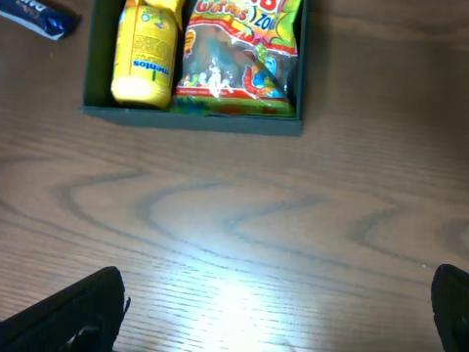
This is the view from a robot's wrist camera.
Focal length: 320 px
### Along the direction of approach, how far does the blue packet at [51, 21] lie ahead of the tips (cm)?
30.9 centimeters from the fingertips.

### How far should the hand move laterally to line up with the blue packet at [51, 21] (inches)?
It's 9.6 inches to the left.

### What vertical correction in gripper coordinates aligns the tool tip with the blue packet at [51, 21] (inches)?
Go 3.2 inches up.

